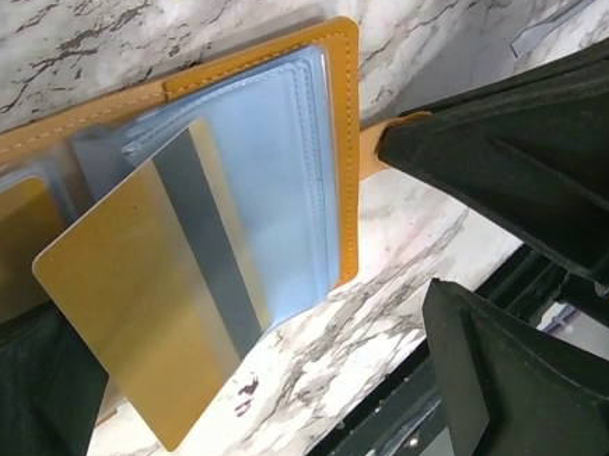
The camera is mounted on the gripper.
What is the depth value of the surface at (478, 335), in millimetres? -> It's 114 mm away.
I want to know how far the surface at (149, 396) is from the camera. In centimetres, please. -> Roughly 14.4 cm from the viewpoint.
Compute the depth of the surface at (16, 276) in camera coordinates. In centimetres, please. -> Around 12.4 cm.
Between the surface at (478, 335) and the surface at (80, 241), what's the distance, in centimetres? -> Straight line: 8.5 cm.
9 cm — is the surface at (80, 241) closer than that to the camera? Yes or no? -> no
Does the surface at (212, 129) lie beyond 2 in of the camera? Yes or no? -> yes
